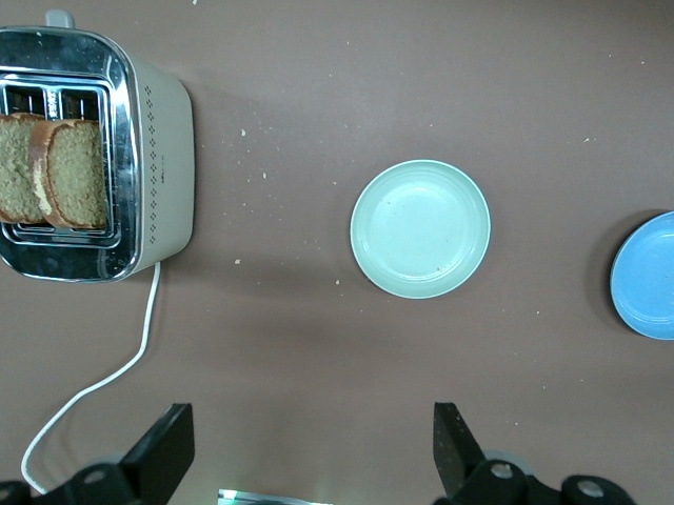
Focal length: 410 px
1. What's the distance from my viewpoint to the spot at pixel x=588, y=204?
Roughly 59.0 centimeters from the viewpoint.
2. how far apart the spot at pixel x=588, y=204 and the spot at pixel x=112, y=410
Straight line: 79.9 centimeters.
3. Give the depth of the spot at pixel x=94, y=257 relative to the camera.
I'd estimate 41.9 centimeters.
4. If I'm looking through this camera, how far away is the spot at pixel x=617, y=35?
The spot at pixel x=617, y=35 sits about 54.5 centimeters away.
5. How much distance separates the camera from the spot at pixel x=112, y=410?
65.0 centimeters from the camera.
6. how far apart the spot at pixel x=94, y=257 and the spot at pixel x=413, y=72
I'd say 45.5 centimeters.
